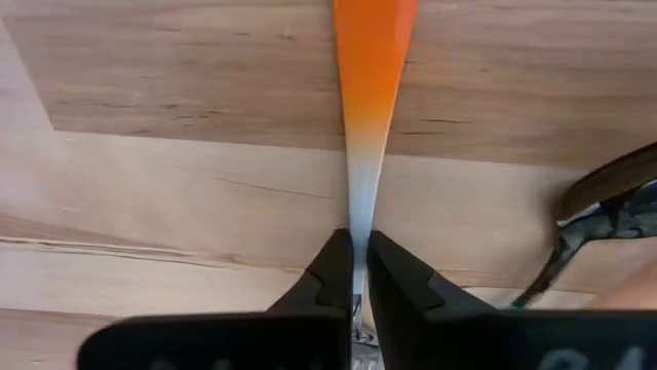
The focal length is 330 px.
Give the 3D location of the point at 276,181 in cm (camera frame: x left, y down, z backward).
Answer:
(1.5, -0.1, -8.7)

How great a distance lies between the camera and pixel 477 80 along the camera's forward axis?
7.1 centimetres

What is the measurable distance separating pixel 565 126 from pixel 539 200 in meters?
0.021

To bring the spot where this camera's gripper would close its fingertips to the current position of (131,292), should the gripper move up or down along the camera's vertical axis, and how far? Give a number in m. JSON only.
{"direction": "down", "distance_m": 0.019}

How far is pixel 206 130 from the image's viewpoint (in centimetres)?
7.9

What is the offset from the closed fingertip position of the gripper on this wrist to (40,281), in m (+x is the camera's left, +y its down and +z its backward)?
(0.110, 0.014, -0.002)

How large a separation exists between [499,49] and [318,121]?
41 millimetres

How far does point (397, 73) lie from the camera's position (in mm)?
73

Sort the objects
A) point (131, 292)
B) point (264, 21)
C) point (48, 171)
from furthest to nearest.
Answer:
point (131, 292) → point (48, 171) → point (264, 21)

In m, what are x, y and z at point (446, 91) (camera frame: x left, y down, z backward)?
(-0.024, -0.020, -0.073)

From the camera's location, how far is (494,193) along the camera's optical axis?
3.43 inches

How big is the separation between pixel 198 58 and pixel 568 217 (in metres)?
0.101

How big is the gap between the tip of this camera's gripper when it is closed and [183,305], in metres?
0.069

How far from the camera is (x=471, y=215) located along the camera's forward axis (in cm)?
9.1

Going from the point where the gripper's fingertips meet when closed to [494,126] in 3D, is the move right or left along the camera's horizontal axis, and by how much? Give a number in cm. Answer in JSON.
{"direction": "right", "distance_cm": 2.6}

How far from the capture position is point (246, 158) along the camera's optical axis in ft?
0.274

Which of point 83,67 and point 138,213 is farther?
point 138,213

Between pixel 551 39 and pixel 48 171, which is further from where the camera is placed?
pixel 48 171

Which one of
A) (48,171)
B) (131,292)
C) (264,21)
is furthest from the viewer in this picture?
(131,292)

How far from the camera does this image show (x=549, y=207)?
3.57 inches

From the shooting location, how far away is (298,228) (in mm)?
95

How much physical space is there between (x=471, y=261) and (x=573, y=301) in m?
0.047

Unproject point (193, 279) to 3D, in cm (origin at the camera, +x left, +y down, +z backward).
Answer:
(4.6, 3.1, -10.8)

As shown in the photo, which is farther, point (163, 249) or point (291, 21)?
point (163, 249)

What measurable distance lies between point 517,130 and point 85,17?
96mm

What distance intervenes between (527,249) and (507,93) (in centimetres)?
5.2

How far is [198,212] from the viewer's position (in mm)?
93
